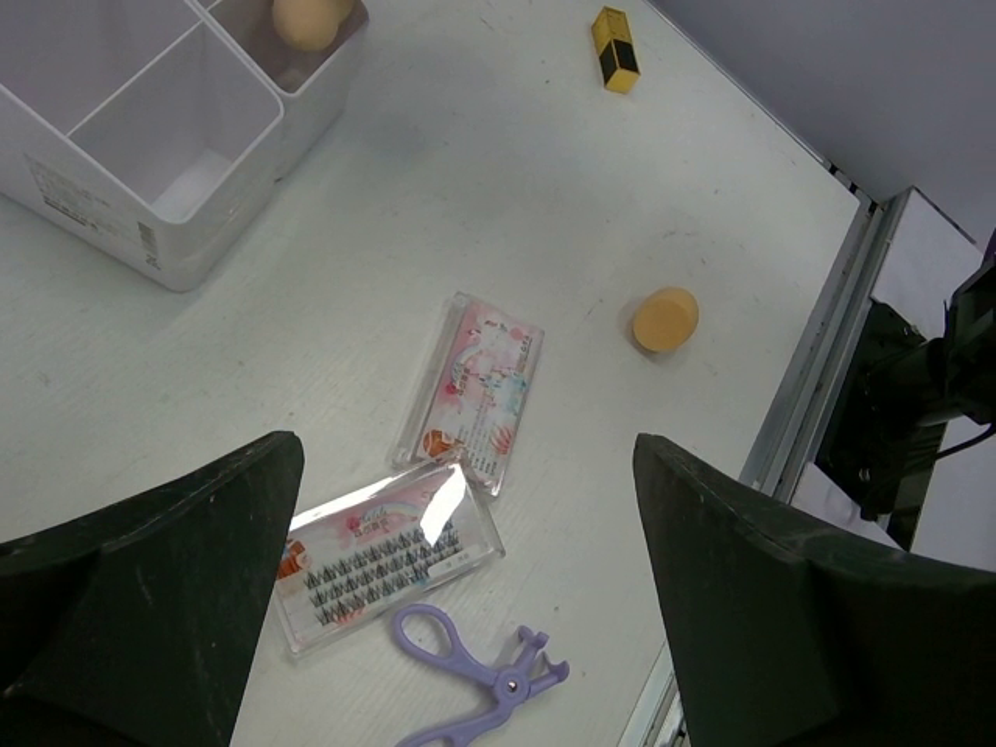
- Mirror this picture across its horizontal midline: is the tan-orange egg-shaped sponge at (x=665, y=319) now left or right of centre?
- Right.
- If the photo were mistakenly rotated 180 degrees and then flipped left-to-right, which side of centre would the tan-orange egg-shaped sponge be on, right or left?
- Right.
